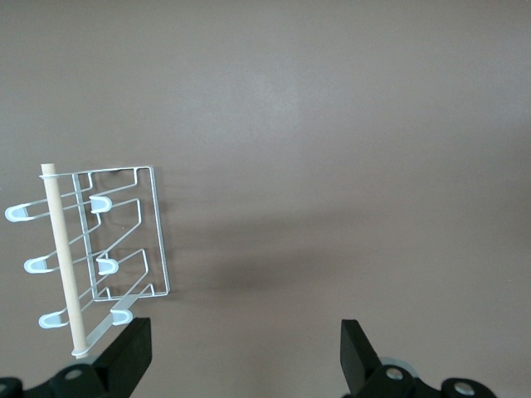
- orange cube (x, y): orange cube not found
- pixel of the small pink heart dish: small pink heart dish not visible
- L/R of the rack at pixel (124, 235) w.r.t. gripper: left
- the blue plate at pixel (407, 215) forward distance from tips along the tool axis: not in frame
